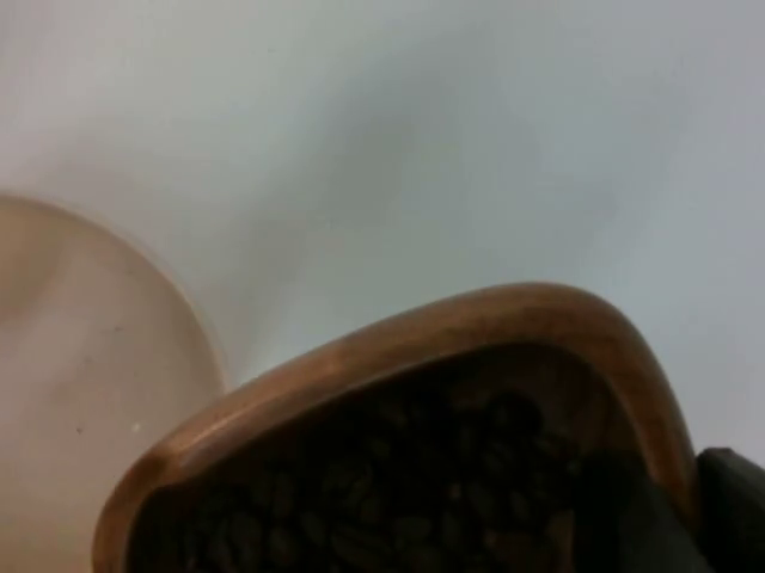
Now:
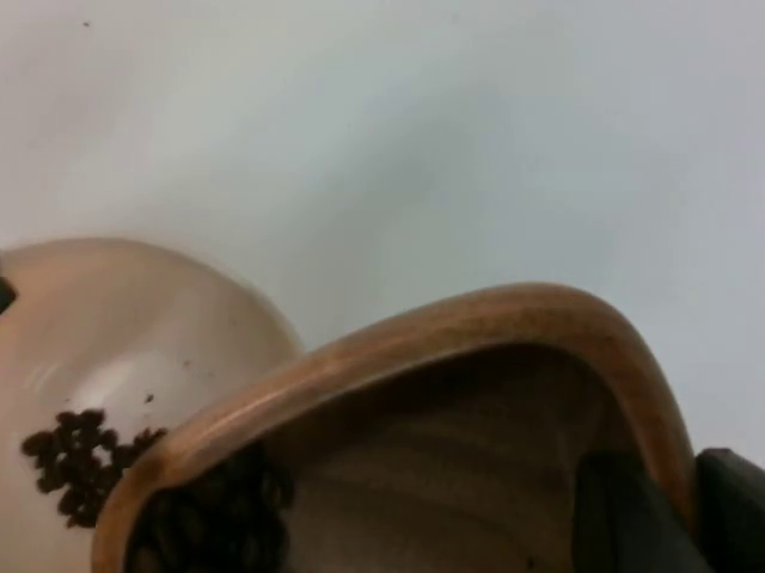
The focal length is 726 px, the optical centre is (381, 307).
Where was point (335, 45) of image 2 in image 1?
out of view
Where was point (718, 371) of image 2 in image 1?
[663, 282]
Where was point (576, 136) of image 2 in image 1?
[501, 48]
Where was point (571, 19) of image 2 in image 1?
out of view
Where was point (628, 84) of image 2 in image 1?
out of view
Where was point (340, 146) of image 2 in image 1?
[248, 80]
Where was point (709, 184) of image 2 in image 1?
[644, 87]
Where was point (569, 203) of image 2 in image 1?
[498, 121]
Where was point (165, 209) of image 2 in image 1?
[67, 165]
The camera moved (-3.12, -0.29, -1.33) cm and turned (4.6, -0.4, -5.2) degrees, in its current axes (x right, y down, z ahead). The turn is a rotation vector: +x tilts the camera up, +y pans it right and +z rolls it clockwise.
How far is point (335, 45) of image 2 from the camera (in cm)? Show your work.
Match in image 1: out of view, so can't triangulate
Estimated depth ≈ 38.1 cm
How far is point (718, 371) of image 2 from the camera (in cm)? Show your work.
Match in image 1: (663, 282)
Lens distortion: small
Without the rotation = (663, 282) rotated by (-4.6, 0.4, 5.2) degrees = (668, 366)
Shift in x = 668 - 718 = -50 px
Pixels from centre = 668 - 381 = 287 px
Depth = (focal length × move right - pixels from centre × move ahead) / shift = (726 × (-3.12) - 287 × (-1.33)) / (-50) = (-2265.12 - (-381.71)) / (-50) = -1883.41 / (-50) = 37.7 cm
